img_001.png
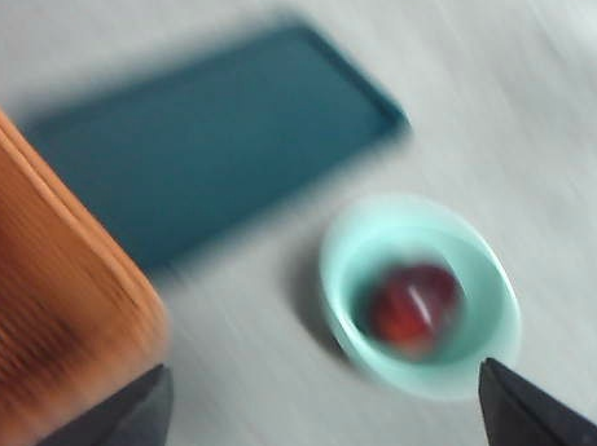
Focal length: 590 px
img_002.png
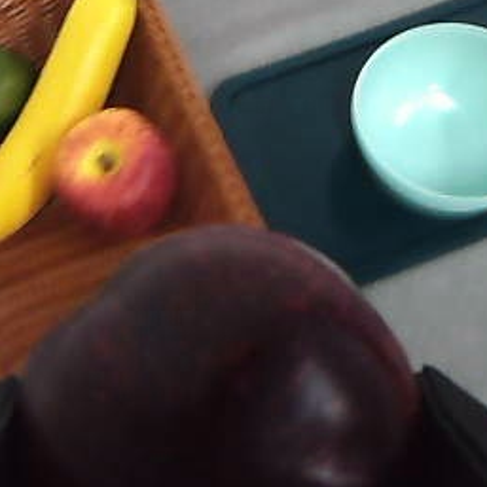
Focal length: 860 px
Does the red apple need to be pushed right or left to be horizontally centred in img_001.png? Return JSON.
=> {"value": "left"}
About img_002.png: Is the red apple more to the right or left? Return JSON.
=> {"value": "left"}
